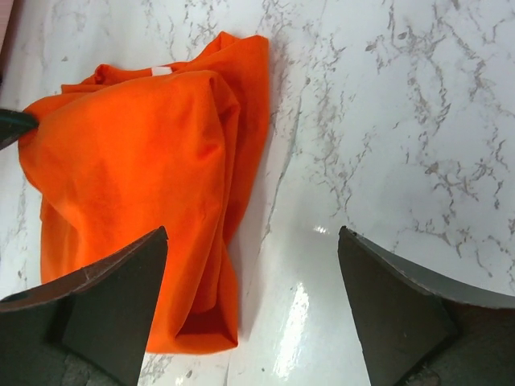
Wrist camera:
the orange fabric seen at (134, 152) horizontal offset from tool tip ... Left by 7.5 cm
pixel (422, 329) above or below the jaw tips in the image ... Below
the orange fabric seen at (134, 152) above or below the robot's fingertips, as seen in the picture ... Above
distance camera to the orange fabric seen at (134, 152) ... 20.1 cm
